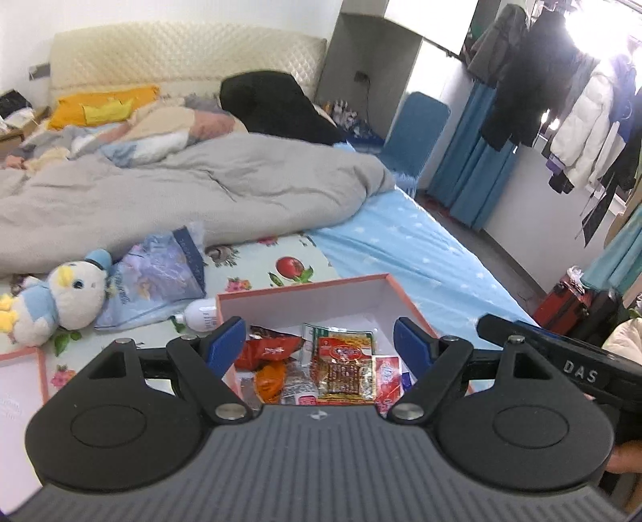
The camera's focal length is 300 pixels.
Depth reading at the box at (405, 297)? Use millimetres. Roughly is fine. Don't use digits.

five hundred forty-four millimetres

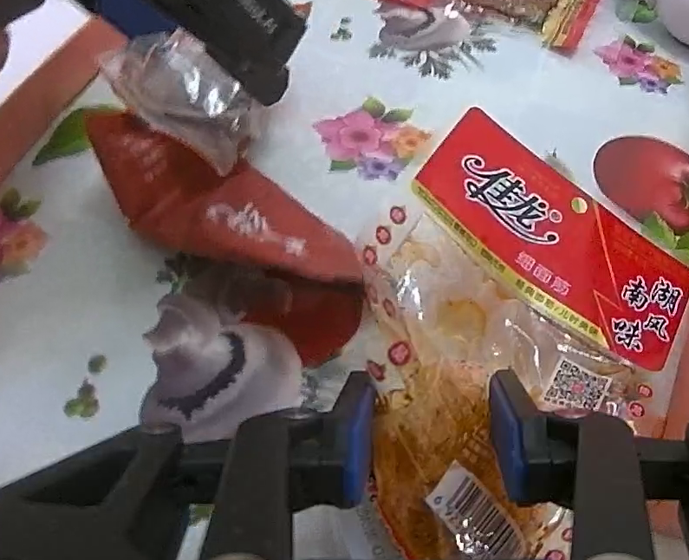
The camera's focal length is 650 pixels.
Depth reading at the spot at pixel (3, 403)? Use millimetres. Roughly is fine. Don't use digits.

two hundred five millimetres

